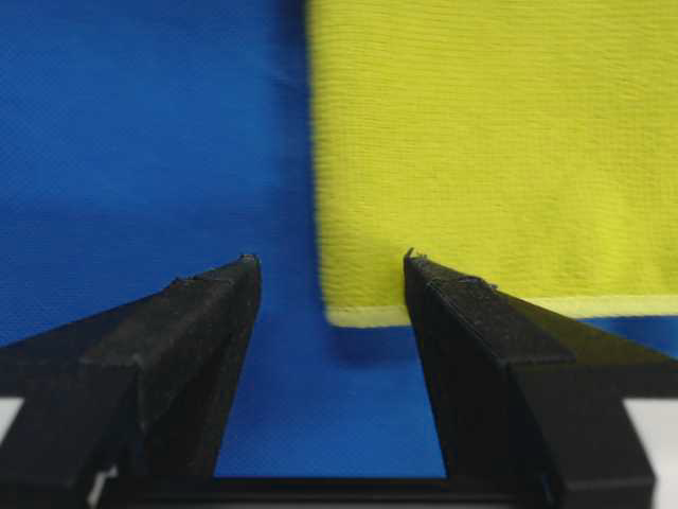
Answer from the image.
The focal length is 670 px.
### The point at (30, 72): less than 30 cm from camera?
yes

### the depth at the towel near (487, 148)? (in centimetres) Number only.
16.2

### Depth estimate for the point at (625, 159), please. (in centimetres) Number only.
16.4

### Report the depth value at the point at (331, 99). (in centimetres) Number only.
15.7

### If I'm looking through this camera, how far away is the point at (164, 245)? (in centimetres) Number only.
15.9

